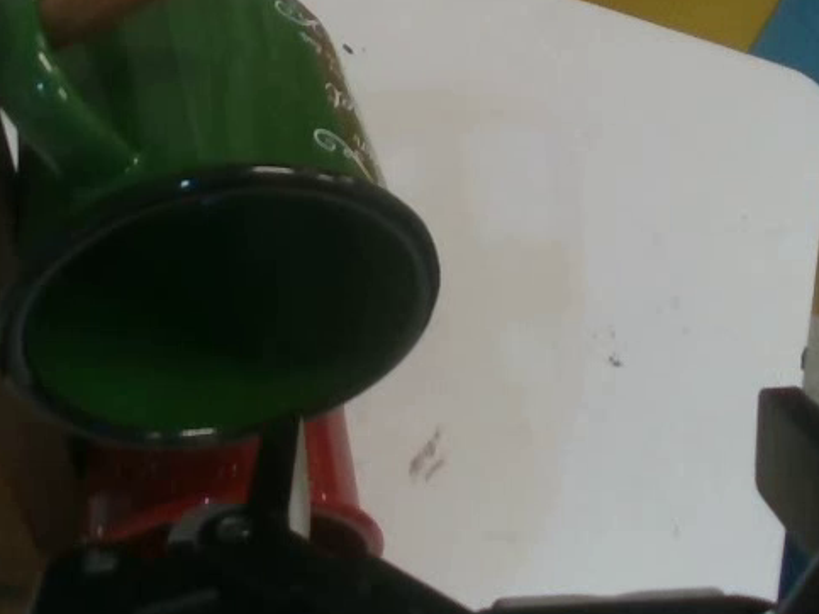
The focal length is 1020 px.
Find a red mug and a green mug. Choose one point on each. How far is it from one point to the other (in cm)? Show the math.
Red mug: at (138, 489), depth ≈ 29.4 cm
Green mug: at (226, 277), depth ≈ 27.1 cm
Difference in the image plane ≈ 6.7 cm
Depth difference = 29.4 - 27.1 = 2.3 cm
Total distance = √(difference in the image plane² + depth difference²) = √(6.7² + 2.3²) = 7.1 cm
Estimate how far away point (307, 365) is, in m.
0.250
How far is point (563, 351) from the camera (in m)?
0.483
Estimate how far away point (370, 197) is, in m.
0.197
